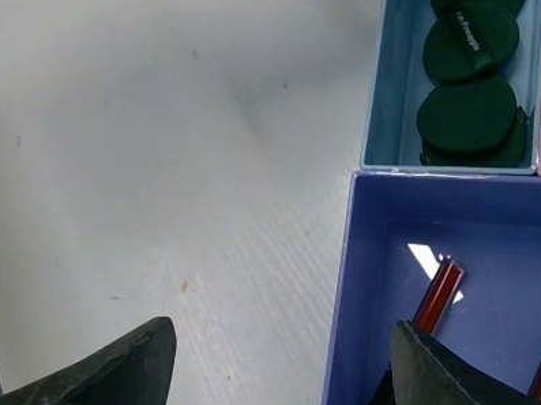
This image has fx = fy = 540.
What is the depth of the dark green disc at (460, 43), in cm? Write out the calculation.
True size: about 5.0 cm
Edge pixels: (424, 54), (517, 27)
Apparent size = sqrt((517 - 424)^2 + (54 - 27)^2) = 97 px
Distance from the camera = focal length * true size / apparent size = 540 * 5.0 / 97 = 27.8 cm
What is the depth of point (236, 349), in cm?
32.0
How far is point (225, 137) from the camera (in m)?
0.352
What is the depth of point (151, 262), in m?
0.352
